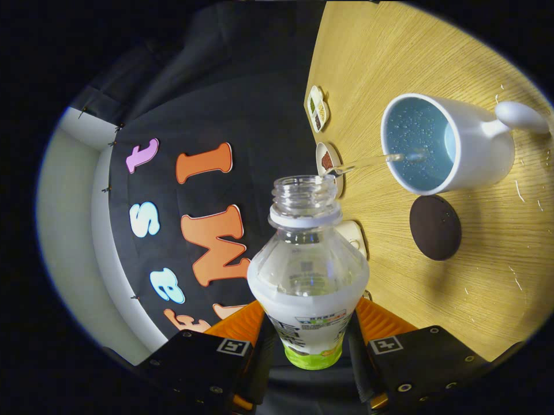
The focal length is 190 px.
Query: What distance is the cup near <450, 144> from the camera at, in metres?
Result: In this image, the depth of the cup near <450, 144> is roughly 0.113 m.
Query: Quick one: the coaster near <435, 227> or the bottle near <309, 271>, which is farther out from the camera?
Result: Seen from the camera, of the bottle near <309, 271> and the coaster near <435, 227> the further one is the coaster.
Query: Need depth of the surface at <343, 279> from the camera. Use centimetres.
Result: The surface at <343, 279> appears at a camera distance of 7.6 cm.
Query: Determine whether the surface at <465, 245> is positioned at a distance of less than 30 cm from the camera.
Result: yes
